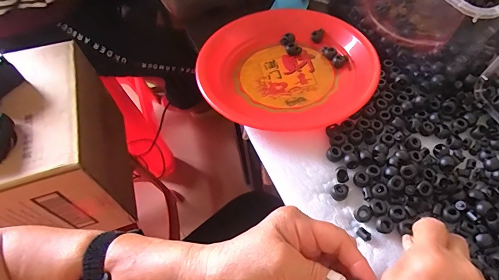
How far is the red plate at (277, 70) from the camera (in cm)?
45.8
